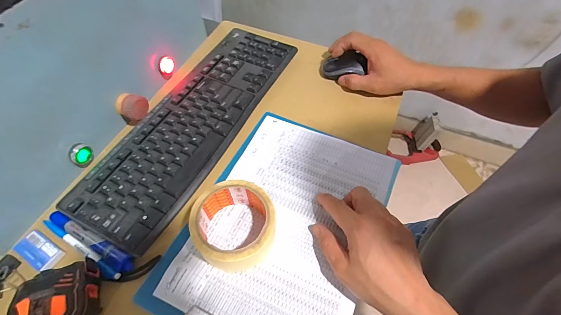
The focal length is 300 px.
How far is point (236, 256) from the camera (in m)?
0.34
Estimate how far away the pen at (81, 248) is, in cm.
36.7
